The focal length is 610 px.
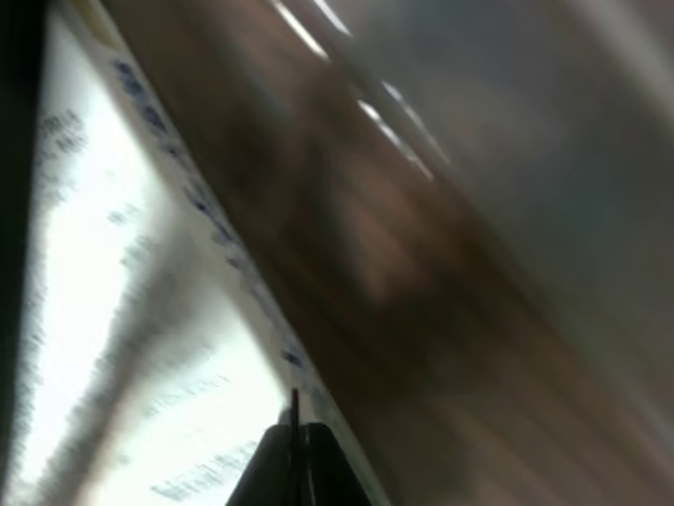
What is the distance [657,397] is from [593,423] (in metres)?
0.013

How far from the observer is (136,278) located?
0.368ft

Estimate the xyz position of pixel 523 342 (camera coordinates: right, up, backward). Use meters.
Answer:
(0.035, -0.017, -0.118)

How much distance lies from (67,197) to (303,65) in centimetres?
4.8

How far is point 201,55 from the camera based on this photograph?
0.107 meters

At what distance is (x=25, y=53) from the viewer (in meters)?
0.095

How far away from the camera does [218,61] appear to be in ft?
0.353

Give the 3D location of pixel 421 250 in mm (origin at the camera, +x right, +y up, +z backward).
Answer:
(15, 1, -114)

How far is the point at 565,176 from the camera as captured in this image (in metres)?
0.111

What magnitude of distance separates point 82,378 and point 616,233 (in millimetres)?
105

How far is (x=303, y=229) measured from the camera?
4.49 inches

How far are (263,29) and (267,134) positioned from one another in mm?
18

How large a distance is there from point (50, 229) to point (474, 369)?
0.084 metres

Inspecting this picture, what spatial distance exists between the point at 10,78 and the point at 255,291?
0.055 meters

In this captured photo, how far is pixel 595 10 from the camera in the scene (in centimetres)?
10.5

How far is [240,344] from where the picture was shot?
4.56 inches

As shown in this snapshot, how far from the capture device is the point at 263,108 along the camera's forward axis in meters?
0.109

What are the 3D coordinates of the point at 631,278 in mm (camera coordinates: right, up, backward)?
(53, -5, -115)
